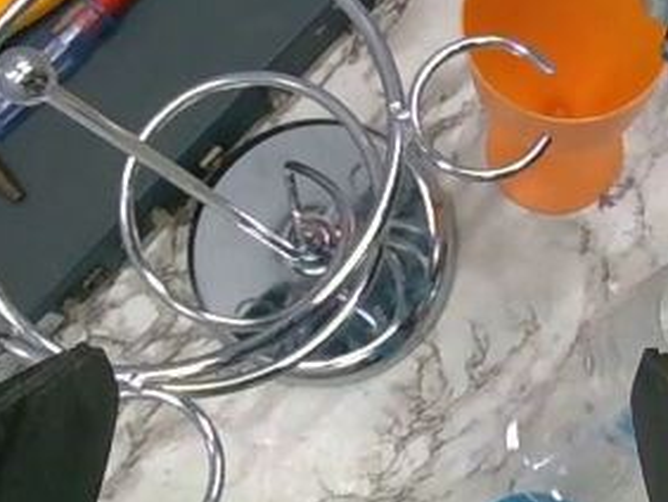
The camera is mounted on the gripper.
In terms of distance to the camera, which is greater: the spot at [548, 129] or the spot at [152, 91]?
It's the spot at [152, 91].

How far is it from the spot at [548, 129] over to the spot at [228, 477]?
267 millimetres or so.

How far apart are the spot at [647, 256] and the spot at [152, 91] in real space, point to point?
It's about 280 millimetres.

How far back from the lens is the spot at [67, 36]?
Close to 508 millimetres.

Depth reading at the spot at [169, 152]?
Roughly 502 millimetres from the viewpoint.

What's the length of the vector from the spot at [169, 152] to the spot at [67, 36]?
That's roughly 83 millimetres.

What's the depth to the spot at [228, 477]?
506 millimetres.

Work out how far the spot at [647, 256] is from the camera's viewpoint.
Somewhere near 483 millimetres.

